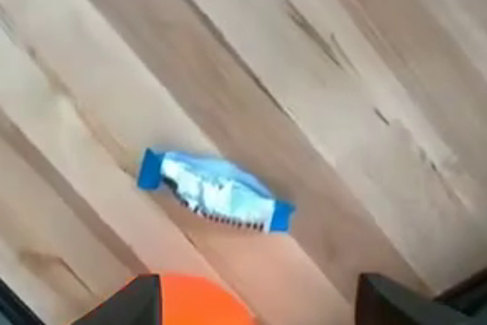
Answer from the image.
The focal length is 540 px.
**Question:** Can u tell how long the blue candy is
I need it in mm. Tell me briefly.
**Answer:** 93 millimeters, roughly.

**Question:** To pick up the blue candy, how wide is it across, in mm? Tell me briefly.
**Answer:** About 35 millimeters, judging by the image.

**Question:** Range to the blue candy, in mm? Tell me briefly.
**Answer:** 301 millimeters or so.

